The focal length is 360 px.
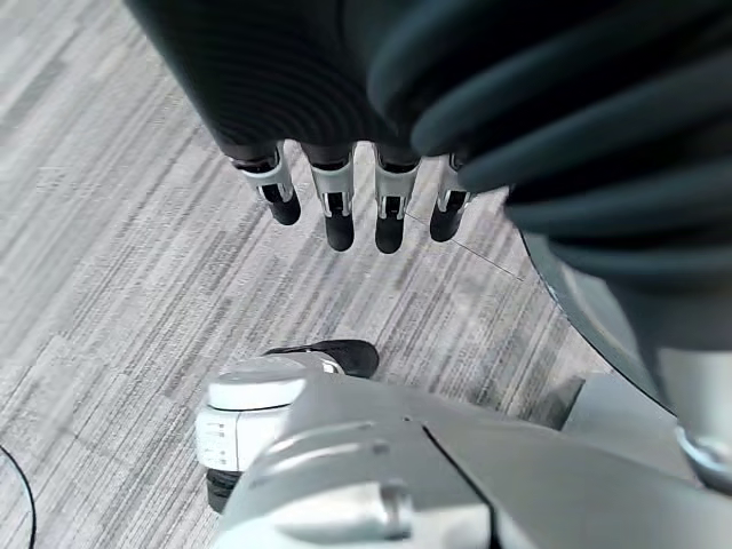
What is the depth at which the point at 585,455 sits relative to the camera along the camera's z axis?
14.9cm

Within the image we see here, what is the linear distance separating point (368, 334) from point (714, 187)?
1.779ft

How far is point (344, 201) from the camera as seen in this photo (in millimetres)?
169

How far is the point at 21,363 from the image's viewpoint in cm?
55.0

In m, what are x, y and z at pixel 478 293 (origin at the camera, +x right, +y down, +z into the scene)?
(0.182, -0.003, 0.619)

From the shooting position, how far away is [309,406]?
0.230 metres

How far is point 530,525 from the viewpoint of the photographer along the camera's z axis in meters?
0.100

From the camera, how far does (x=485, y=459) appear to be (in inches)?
5.48

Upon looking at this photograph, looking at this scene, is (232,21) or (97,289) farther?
(97,289)

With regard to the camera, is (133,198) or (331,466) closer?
(331,466)

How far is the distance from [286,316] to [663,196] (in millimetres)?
557

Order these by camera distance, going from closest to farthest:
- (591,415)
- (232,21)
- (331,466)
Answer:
(232,21), (331,466), (591,415)

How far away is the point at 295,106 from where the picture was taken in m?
0.073

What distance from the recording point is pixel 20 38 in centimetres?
60.7

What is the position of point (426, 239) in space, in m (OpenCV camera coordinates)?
(0.091, -0.097, 0.620)

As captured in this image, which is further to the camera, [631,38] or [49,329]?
[49,329]

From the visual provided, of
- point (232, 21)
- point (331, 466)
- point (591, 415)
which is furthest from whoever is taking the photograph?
point (591, 415)

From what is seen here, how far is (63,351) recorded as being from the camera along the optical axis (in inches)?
21.89

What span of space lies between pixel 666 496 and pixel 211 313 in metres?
0.586

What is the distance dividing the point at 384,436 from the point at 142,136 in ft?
2.223

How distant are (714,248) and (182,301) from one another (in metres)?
0.630

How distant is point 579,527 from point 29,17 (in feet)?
3.296

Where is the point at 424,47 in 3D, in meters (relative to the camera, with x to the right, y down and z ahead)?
(0.007, -0.036, 0.052)
